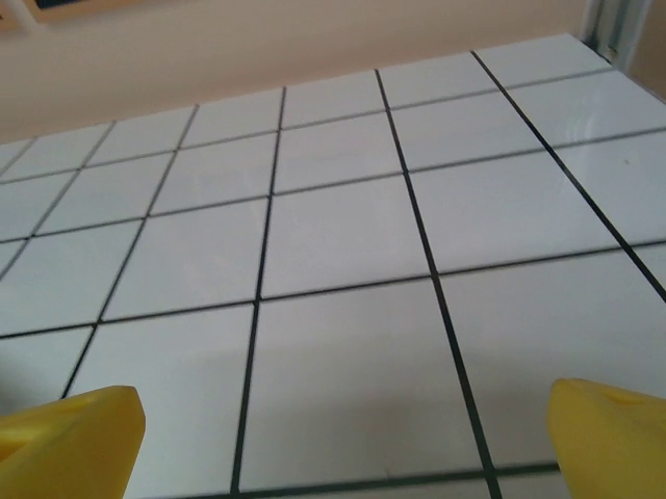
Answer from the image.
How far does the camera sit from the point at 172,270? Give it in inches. 10.5 in.
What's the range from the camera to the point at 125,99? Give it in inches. 18.9 in.
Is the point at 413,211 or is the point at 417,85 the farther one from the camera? The point at 417,85.
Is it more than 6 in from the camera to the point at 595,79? Yes.
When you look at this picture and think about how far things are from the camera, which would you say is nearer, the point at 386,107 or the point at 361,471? The point at 361,471.
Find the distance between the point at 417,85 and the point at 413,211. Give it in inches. 7.3 in.
